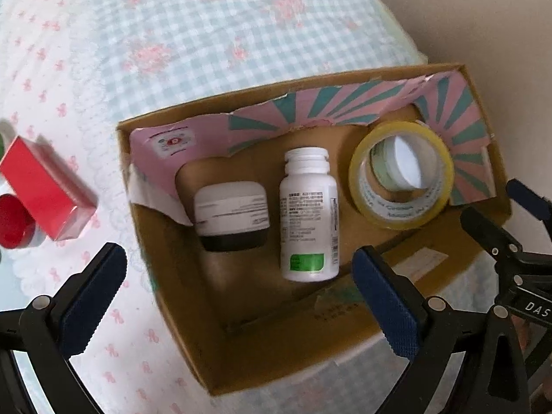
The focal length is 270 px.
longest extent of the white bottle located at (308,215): 108 millimetres
